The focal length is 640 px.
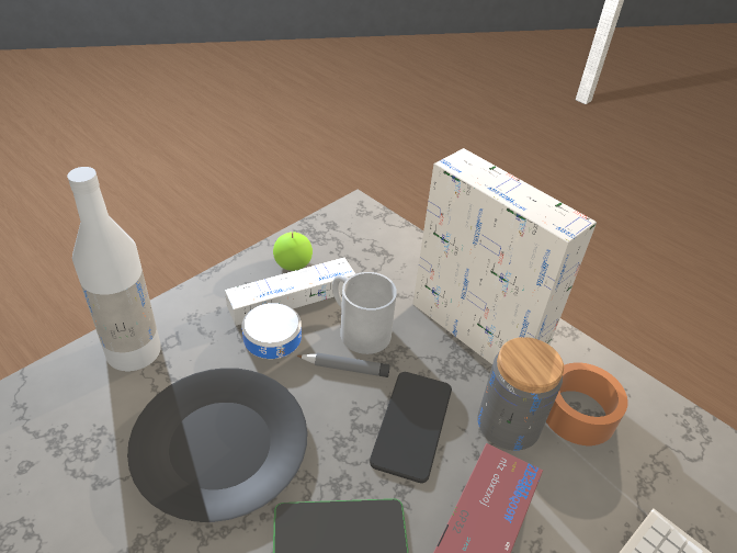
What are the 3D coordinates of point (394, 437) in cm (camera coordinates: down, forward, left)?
(20.6, 82.6, -3.3)

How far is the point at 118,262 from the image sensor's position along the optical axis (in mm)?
767

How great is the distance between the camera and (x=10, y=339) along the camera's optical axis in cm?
178.7

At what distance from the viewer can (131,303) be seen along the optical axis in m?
0.81

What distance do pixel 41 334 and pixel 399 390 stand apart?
1344 mm

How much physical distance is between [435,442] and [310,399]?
0.578ft

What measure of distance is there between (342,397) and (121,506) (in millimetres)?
304

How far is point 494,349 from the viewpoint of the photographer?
0.92 metres

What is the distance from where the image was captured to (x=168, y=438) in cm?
80.8

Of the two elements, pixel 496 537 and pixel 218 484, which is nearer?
pixel 496 537

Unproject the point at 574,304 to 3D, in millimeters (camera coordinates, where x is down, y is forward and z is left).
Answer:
(88, 2024, -641)

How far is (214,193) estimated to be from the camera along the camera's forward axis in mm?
2337

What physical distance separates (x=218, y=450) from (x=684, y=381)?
1485mm

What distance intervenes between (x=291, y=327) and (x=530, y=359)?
1.108 feet

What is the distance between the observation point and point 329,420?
84.8cm

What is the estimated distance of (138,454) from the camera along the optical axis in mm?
778

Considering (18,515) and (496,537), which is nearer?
(496,537)

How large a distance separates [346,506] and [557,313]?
14.47 inches

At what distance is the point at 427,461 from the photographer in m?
0.80

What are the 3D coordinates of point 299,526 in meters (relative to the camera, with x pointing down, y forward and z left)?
(0.285, 0.733, 0.078)

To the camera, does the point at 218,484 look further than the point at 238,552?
Yes
